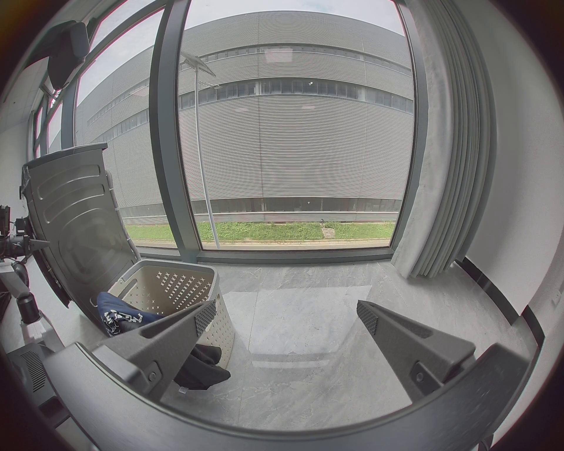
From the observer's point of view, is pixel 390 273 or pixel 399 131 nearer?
pixel 399 131

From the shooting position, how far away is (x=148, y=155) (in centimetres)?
73.1

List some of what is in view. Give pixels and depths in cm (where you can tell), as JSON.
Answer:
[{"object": "pale curtain", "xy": [447, 164]}, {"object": "grey washing machine", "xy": [76, 216]}, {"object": "beige laundry basket", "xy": [170, 282], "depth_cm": 49.6}, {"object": "navy blue garment", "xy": [118, 314]}, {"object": "black garment", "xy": [197, 368]}]

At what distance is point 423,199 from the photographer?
2.050 ft

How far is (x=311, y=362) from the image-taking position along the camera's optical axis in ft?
1.485

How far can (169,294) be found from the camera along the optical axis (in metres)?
0.529

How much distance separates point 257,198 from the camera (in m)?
0.899

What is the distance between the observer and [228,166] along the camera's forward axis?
2.672 ft

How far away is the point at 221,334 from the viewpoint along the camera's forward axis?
1.344ft

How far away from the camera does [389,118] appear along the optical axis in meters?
0.667

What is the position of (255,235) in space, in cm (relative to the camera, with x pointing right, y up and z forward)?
(-18.0, -7.0, 101.2)

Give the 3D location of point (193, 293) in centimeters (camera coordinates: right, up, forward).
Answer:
(-34.3, -26.5, 51.2)

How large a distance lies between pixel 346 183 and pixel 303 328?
80.5 centimetres

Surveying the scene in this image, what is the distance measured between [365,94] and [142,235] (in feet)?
6.148

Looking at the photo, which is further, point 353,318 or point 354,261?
point 354,261

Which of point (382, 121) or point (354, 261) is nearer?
point (382, 121)

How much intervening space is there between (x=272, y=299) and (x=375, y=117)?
1160 millimetres

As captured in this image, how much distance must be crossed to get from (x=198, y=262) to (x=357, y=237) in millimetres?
1145
